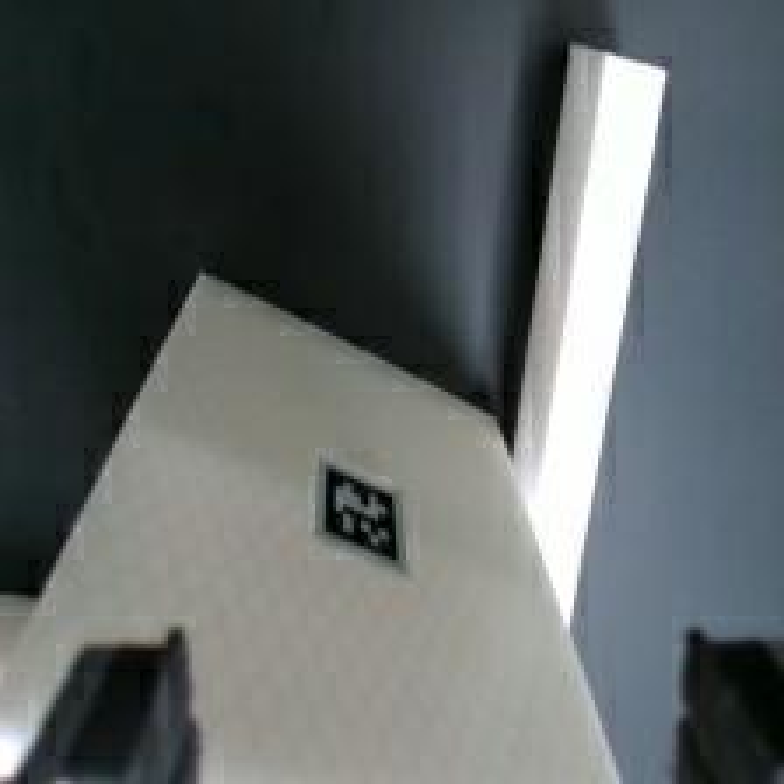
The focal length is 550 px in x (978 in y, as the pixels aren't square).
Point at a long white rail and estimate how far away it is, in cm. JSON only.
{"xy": [596, 246], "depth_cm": 18.5}
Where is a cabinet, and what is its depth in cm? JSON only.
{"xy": [351, 526], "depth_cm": 13.9}
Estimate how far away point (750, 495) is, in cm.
24.7
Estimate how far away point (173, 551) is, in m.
0.111
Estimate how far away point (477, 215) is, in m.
0.209
